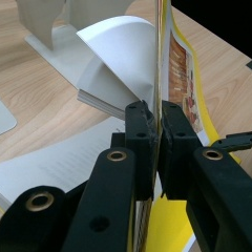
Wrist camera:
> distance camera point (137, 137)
82 millimeters
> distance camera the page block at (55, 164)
237 millimeters
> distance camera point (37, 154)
238 millimeters
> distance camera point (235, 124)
340 millimeters
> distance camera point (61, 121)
270 millimeters
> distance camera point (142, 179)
83 millimeters
